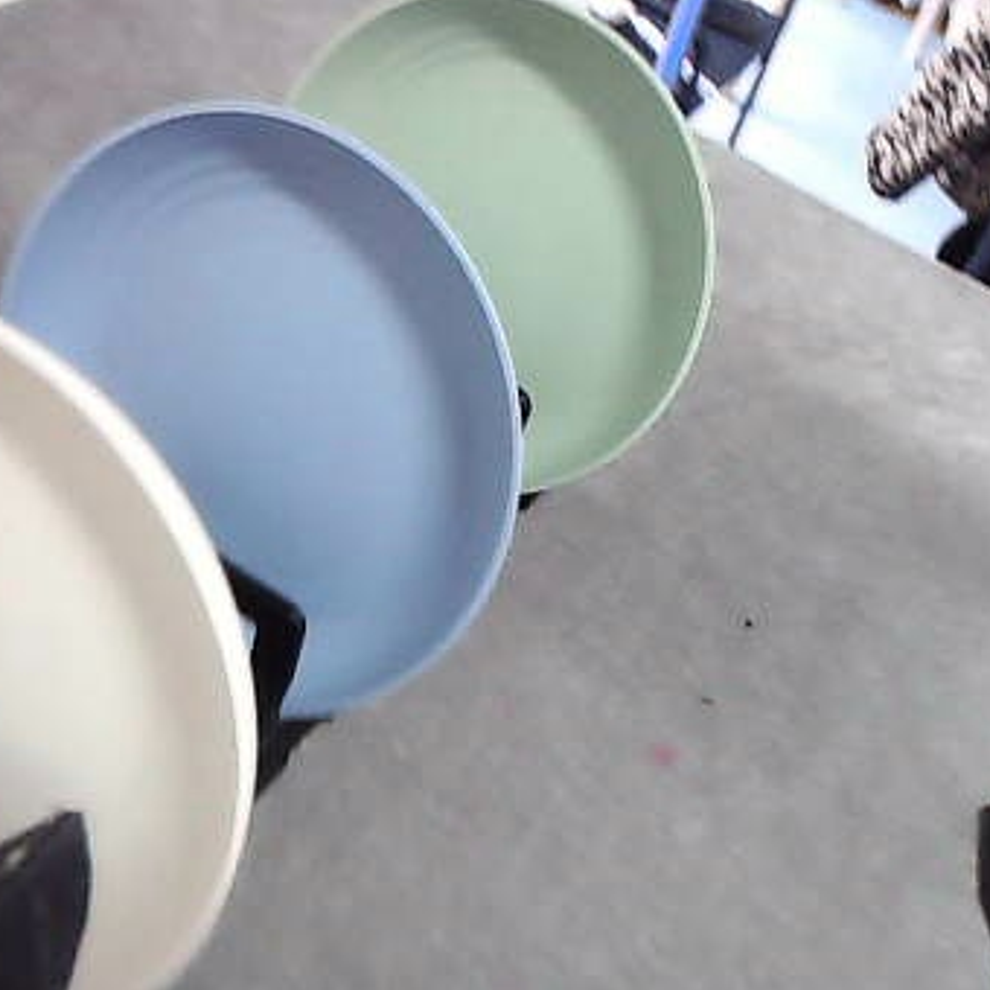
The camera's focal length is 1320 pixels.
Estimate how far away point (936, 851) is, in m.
0.53
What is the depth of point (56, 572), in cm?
34.7
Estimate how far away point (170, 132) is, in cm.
43.7
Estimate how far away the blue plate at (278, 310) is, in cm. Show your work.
Actual size ≈ 20.1 cm
Edge pixels: (126, 132), (471, 619)
Size in the image = √((471 - 126)² + (619 - 132)²) = 597 px
Distance = focal length × actual size / size in the image = 1320 × 20.1 / 597 = 44.4 cm
